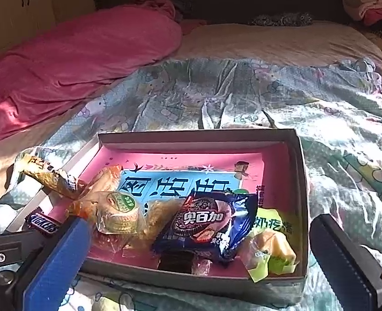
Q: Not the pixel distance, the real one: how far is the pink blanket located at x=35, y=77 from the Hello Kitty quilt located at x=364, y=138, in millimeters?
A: 781 millimeters
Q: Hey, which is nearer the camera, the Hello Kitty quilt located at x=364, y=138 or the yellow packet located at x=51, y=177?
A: the yellow packet
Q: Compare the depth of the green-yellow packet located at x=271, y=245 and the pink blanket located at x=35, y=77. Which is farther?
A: the pink blanket
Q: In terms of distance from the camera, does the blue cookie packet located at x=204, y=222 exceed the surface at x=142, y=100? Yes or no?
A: no
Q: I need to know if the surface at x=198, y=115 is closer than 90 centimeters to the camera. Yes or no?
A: yes
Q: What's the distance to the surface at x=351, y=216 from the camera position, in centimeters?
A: 24 centimeters
